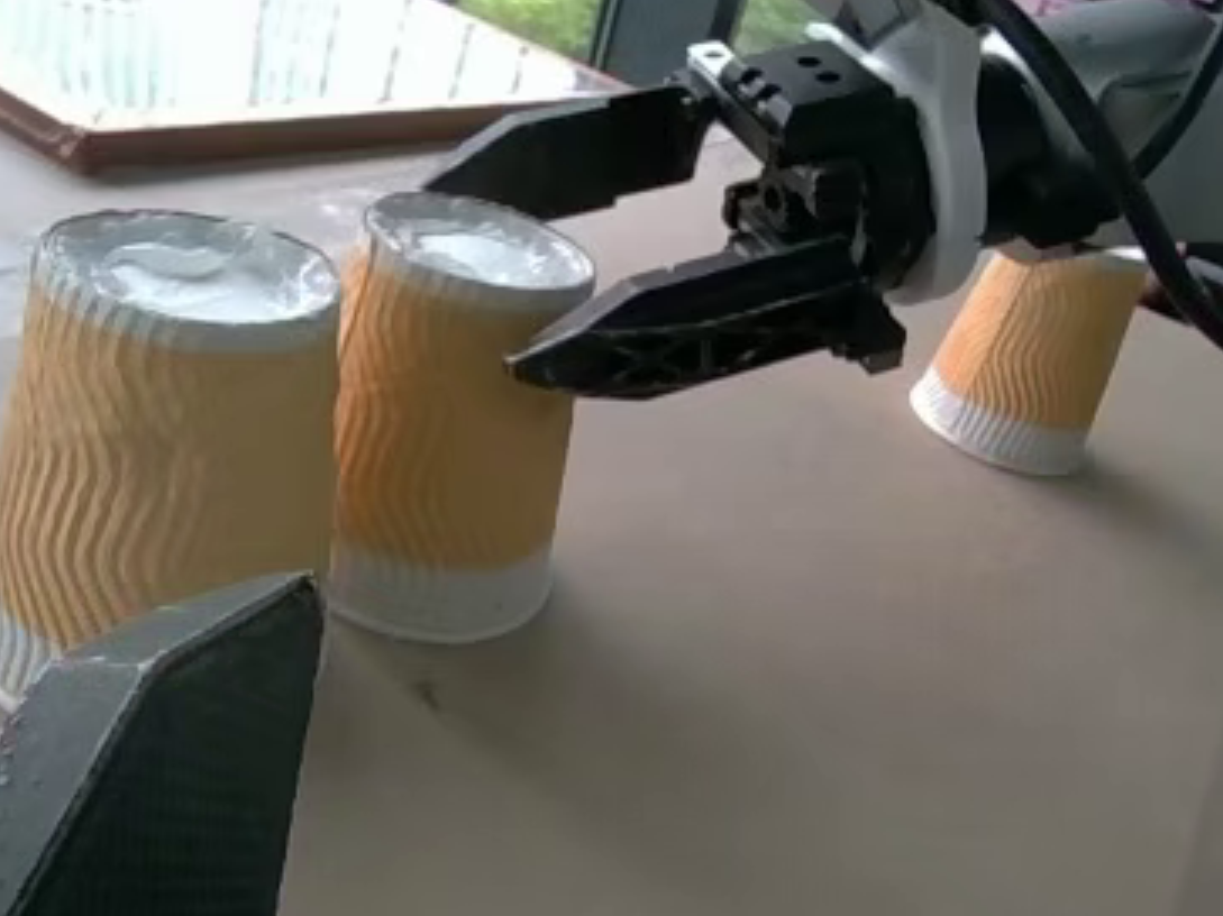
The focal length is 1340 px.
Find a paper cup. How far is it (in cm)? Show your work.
Position in the image: (166, 459)
Opposite edges: (3, 441), (327, 504)
Span in the image = sqrt((327 - 3)^2 + (504 - 441)^2) = 330 px
Real span ≈ 5.9 cm
Distance from the camera = focal length * real span / span in the image = 1340 * 5.9 / 330 = 24.0 cm
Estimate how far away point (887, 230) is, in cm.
30.0
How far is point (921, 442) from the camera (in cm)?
49.9
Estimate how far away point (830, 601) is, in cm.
37.6
